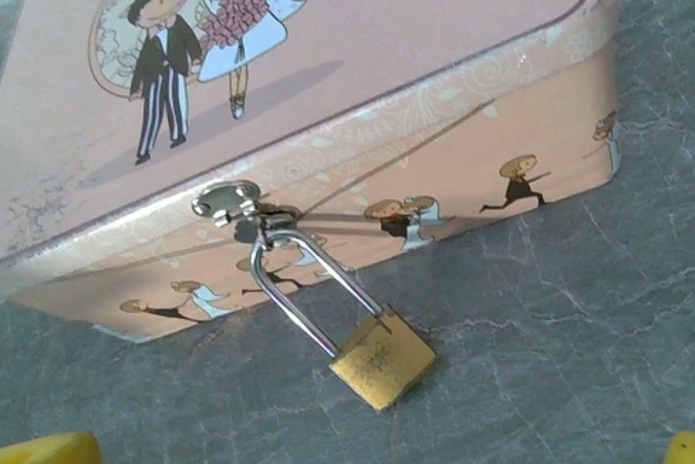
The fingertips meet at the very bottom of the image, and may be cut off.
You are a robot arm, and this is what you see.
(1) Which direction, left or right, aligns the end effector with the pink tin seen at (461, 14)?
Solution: Should be right.
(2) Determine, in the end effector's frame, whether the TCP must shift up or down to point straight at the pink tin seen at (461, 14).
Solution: Go up.
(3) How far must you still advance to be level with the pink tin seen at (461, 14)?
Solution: About 9.3 centimetres, forward only.
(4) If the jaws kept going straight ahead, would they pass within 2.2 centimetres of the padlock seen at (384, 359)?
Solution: Nope
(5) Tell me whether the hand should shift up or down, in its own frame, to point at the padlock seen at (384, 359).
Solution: The gripper should go down.
